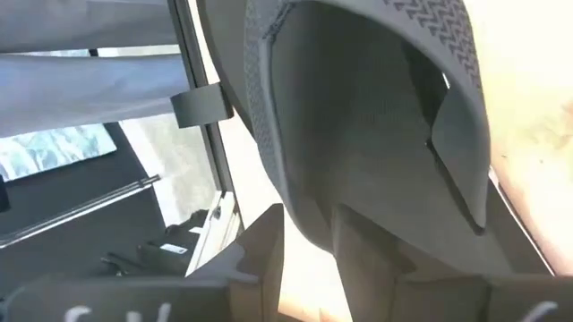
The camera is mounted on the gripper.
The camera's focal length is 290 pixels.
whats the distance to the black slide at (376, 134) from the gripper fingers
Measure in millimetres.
approximately 53 mm
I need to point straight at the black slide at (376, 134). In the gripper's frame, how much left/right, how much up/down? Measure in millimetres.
33 mm to the right, 20 mm up
